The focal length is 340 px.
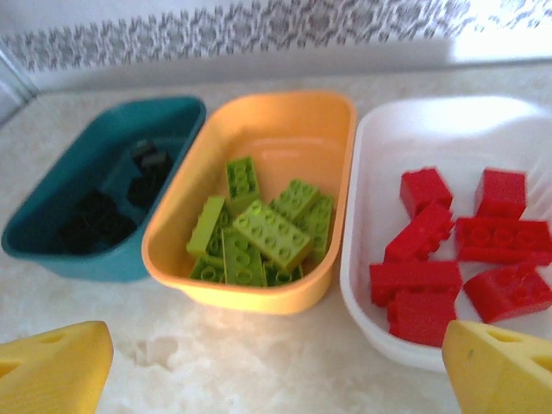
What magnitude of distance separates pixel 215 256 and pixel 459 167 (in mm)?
259

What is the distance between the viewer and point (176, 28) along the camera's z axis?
54.0 cm

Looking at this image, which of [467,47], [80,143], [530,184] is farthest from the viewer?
[467,47]

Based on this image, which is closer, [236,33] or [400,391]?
[400,391]

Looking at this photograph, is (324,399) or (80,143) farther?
(80,143)

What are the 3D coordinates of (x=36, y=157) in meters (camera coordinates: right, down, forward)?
(-0.382, -0.085, 0.535)

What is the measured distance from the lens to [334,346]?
0.26 metres

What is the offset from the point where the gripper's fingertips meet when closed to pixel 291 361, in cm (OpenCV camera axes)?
(1.2, 8.1, 16.6)

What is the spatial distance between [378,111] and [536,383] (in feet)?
0.98

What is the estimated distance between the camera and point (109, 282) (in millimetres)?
344

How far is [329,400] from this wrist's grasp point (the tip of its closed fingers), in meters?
0.18

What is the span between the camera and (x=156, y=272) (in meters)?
0.26

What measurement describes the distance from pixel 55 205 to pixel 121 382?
21.4 cm

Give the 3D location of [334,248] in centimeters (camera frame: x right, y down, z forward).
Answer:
(4.1, 2.7, 24.0)

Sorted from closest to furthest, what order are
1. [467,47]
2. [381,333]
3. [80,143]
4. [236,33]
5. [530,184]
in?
[381,333] < [530,184] < [80,143] < [467,47] < [236,33]

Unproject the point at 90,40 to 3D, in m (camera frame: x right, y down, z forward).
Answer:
(-0.330, -0.301, 0.595)

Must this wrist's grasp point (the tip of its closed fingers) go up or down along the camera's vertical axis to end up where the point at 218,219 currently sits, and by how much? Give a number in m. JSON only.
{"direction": "up", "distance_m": 0.027}

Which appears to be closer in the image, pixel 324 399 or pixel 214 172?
pixel 324 399

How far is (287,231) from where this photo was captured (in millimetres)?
276

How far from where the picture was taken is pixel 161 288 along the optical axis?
32.7 cm

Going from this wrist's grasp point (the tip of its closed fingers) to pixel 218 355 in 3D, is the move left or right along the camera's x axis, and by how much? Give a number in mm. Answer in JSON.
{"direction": "left", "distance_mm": 47}

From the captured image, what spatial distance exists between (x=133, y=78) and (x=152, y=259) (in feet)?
1.61

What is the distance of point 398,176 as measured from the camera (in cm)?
35.3

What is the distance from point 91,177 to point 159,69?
28.1 centimetres

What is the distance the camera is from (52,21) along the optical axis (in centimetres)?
58.5

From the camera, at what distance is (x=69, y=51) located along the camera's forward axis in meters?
0.62

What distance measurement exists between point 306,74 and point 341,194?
34.2cm
